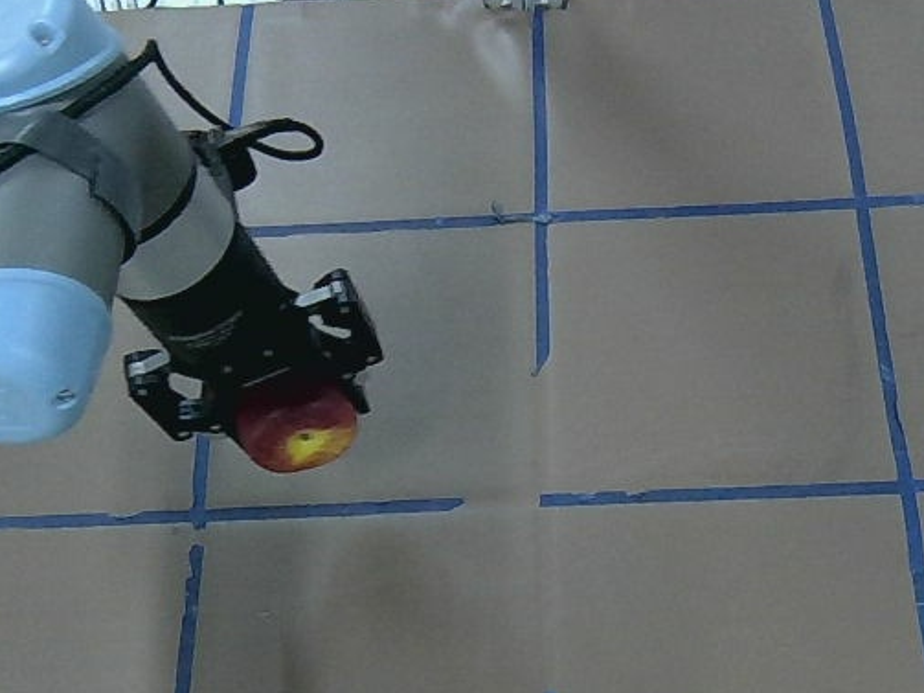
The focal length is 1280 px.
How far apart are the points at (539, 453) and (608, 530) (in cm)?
7.8
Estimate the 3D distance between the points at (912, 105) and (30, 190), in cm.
73.0
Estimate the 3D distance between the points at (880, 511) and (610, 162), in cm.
34.9
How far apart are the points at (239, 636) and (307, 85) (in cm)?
47.3
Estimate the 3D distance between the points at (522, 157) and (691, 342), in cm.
21.1
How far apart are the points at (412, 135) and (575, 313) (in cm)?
21.7
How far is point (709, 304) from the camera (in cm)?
94.6
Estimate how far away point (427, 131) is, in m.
1.03
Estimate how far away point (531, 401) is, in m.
0.91
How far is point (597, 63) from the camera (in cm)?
104.2
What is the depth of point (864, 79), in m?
1.02
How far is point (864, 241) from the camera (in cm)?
95.4
